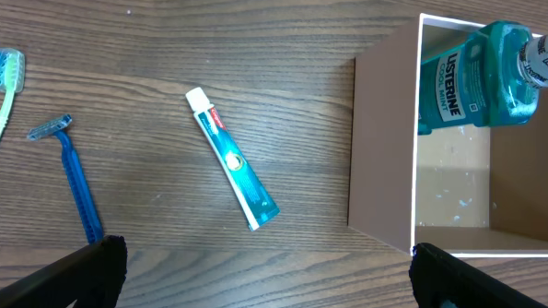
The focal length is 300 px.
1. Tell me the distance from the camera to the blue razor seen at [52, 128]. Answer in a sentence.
From the viewpoint of this photo, the blue razor seen at [52, 128] is 24.9 cm away.
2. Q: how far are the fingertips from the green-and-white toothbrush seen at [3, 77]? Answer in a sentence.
Measured from the fingertips, the green-and-white toothbrush seen at [3, 77] is 28.0 cm away.
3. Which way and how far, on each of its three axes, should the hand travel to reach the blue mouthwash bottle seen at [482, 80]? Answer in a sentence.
In the tool frame, the blue mouthwash bottle seen at [482, 80] is offset from the fingertips by 15.6 cm right, 2.1 cm up and 14.4 cm forward.
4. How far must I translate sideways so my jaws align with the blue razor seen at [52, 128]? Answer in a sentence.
The left/right gap between the gripper fingers and the blue razor seen at [52, 128] measures 18.1 cm left.
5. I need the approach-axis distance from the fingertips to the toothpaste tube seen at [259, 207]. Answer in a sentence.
The gripper's remaining advance to be level with the toothpaste tube seen at [259, 207] is 16.3 cm.
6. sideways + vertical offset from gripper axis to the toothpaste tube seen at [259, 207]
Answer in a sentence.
To line the gripper up with the toothpaste tube seen at [259, 207] in its own frame, it should move 0.7 cm left and 10.6 cm down.
